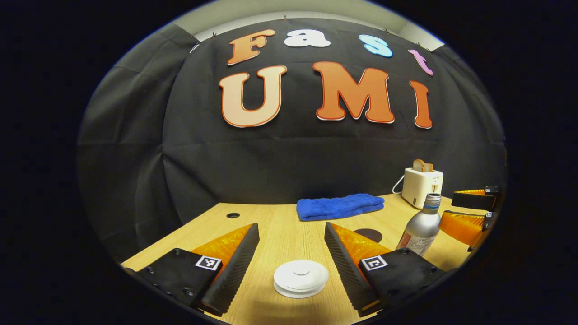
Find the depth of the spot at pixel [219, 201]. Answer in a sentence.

The distance from the camera to the spot at pixel [219, 201] is 65.1 cm.

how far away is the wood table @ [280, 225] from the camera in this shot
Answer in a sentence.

The distance between the lens and the wood table @ [280, 225] is 44.7 cm.

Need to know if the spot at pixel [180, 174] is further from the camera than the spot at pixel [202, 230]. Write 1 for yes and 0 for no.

1

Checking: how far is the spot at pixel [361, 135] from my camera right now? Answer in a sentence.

In camera coordinates, the spot at pixel [361, 135] has a depth of 52.6 cm.

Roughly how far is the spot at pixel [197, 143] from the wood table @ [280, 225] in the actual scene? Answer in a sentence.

The direct distance between the spot at pixel [197, 143] and the wood table @ [280, 225] works out to 53.8 cm.

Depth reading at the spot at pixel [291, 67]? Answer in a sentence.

The z-distance from the camera to the spot at pixel [291, 67] is 49.2 cm.

